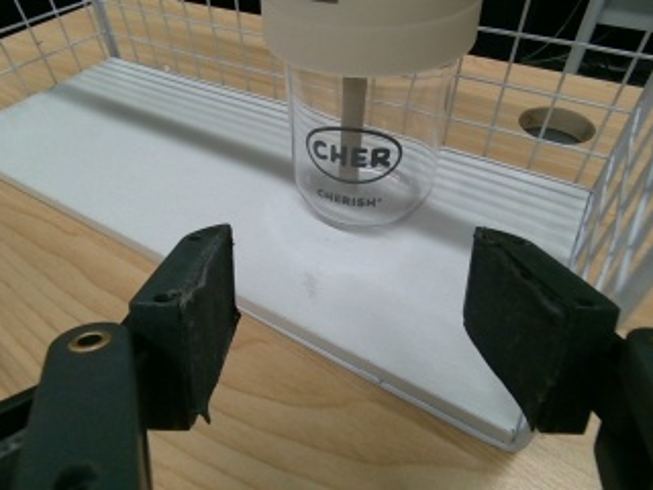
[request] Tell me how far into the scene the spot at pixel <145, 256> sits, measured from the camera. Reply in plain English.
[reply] Roughly 22.9 cm from the viewpoint.
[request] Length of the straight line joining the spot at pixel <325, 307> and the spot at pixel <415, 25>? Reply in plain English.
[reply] Around 11.3 cm.
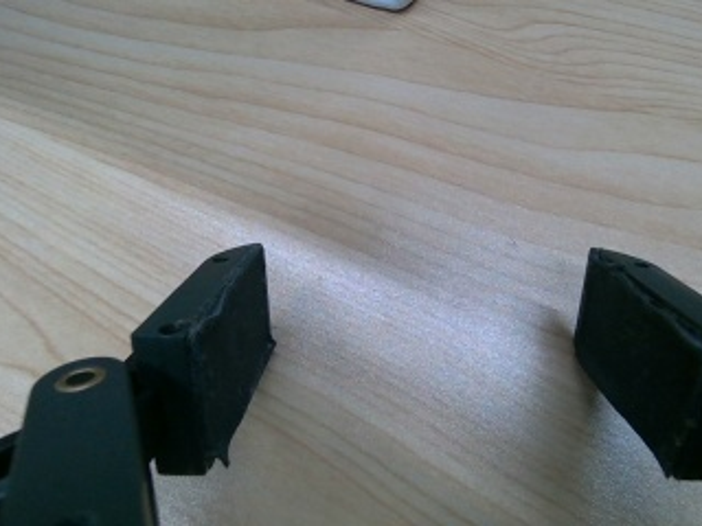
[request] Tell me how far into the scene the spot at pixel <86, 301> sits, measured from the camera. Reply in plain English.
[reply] Roughly 11.4 cm from the viewpoint.
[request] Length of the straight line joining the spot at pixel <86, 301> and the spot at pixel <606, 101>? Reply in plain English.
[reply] Around 14.9 cm.
